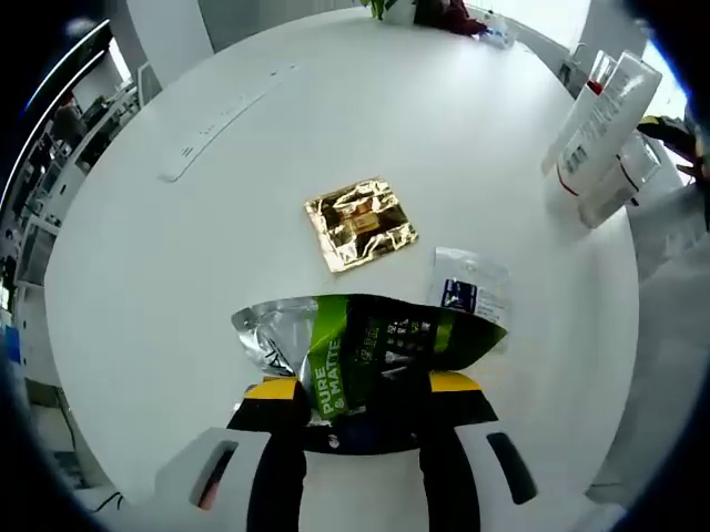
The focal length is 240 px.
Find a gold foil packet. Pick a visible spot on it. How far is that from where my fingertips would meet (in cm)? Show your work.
Where the fingertips would meet: pixel (355, 356), depth ≈ 12.4 cm
Gold foil packet: pixel (361, 224), depth ≈ 16.0 cm
Forward = object depth - fingertip depth = 16.0 - 12.4 = 3.6 cm
Right of the fingertips ≈ 0.3 cm
Down from the fingertips ≈ -7.9 cm
Straight-line distance = √(forward² + right² + down²) = √(3.6² + 0.3² + (-7.9)²) = 8.7 cm
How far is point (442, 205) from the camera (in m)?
0.166
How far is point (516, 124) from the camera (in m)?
0.218
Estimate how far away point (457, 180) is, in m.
0.176
